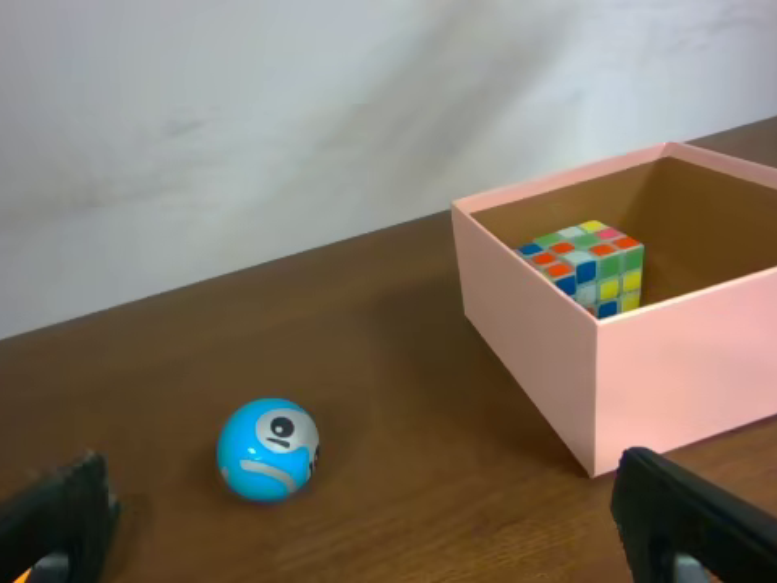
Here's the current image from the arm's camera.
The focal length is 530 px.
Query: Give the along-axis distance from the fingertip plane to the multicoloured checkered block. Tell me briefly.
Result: 270 mm more.
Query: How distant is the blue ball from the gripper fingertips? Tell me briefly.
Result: The blue ball is 202 mm away.
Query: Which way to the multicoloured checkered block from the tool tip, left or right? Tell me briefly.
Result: Right.
